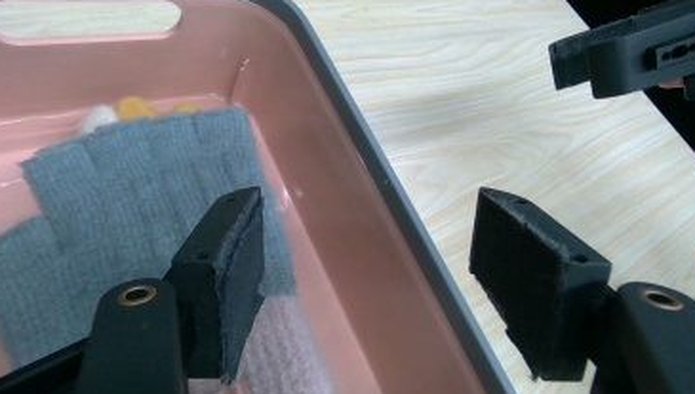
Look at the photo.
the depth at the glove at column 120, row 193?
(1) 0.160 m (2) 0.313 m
1
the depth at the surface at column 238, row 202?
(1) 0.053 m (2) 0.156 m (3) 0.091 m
3
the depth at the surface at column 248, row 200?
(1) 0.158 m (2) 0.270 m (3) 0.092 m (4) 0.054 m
3
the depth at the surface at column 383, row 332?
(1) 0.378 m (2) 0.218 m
2
